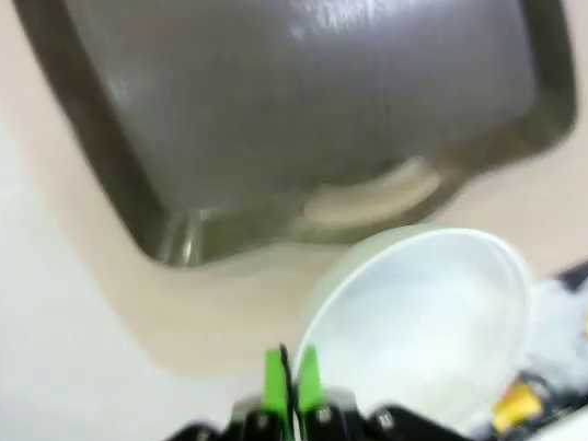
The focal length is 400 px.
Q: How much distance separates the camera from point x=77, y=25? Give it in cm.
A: About 17 cm.
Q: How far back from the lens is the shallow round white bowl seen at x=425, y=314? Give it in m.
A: About 0.16 m.
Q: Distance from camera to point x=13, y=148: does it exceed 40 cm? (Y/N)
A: N.
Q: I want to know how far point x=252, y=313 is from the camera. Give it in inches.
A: About 11 in.
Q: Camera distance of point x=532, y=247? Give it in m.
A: About 0.30 m.
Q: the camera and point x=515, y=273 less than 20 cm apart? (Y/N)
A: Y.
